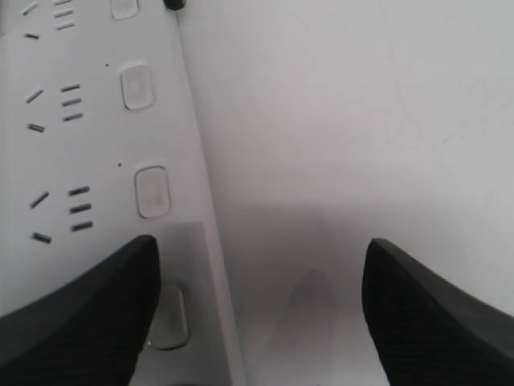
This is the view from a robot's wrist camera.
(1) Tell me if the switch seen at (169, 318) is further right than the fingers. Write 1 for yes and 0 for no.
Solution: 0
